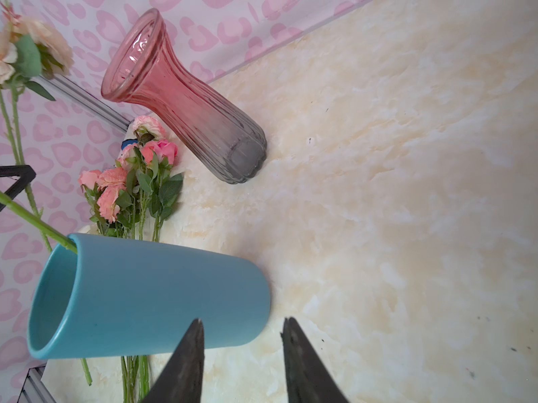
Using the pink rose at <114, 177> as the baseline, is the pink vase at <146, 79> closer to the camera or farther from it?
Closer.
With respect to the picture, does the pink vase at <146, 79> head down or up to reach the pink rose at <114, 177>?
Down.
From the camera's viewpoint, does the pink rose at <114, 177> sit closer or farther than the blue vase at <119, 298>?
Farther.
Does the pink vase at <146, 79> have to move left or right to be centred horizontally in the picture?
Right.
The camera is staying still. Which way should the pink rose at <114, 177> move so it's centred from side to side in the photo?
Right.
